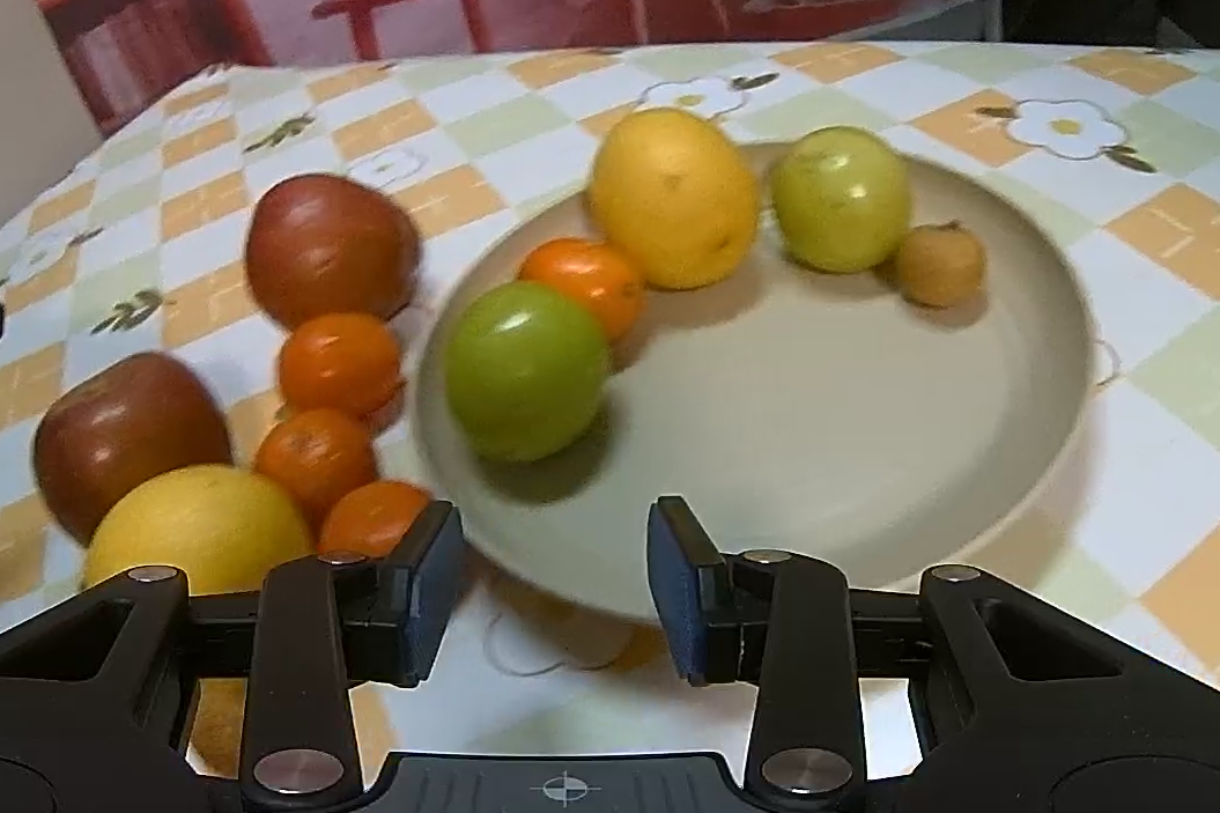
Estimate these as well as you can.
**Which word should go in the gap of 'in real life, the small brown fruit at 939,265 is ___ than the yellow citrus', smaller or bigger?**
smaller

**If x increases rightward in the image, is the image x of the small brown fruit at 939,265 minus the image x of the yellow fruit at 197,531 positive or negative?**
positive

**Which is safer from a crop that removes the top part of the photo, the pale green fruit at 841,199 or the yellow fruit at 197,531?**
the yellow fruit

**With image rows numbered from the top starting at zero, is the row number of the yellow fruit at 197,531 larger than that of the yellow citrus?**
yes

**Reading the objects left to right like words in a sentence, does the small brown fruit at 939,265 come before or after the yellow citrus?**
after

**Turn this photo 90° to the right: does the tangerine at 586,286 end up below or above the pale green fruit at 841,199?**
above

